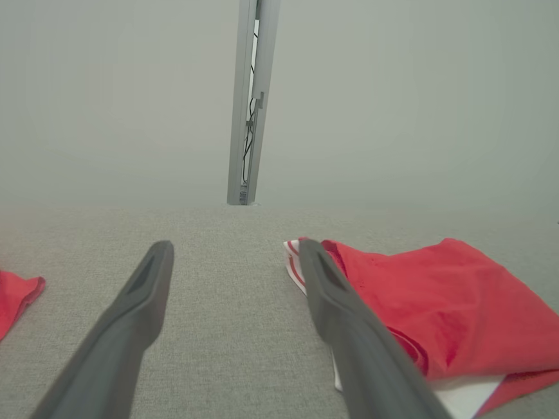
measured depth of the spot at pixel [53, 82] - 564 mm.
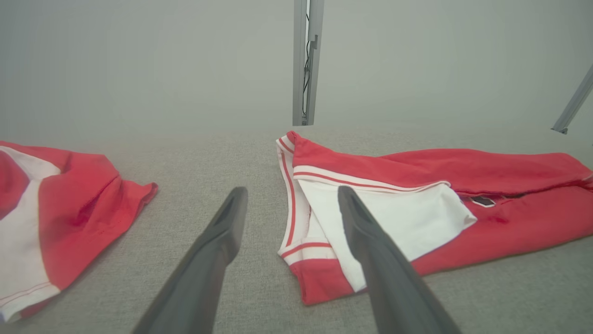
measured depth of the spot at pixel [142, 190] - 238 mm.
